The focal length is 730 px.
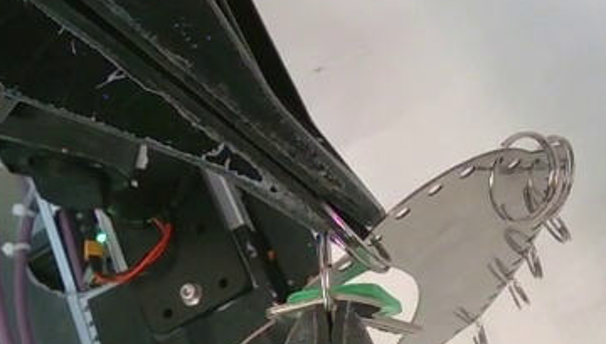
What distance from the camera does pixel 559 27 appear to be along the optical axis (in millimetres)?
451

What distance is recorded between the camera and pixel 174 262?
456mm

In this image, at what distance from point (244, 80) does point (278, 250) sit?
0.329m

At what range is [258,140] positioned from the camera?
14.6 cm

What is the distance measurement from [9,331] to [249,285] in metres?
0.165

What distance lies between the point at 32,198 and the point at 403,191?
10.22 inches

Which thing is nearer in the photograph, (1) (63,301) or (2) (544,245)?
(2) (544,245)

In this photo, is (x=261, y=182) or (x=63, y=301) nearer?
(x=261, y=182)

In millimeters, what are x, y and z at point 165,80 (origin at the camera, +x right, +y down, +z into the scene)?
(-25, -16, 135)

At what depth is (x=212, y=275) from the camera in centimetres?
44.6

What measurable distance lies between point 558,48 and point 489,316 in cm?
17.1

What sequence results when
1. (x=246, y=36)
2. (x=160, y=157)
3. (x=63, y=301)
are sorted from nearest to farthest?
(x=246, y=36), (x=160, y=157), (x=63, y=301)

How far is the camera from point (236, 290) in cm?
43.7

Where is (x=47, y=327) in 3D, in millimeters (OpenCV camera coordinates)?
(-166, 102, 474)

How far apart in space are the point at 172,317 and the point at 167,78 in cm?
33.1

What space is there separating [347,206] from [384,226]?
11 millimetres

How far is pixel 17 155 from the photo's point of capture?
1.198 ft

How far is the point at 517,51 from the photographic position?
0.453 m

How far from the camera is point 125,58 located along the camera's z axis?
13.0 centimetres

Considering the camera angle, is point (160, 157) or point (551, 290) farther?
point (160, 157)

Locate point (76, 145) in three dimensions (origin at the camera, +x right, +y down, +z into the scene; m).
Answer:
(-0.109, -0.012, 0.359)

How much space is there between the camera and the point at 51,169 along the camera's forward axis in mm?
370

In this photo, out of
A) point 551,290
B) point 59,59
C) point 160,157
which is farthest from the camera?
point 160,157
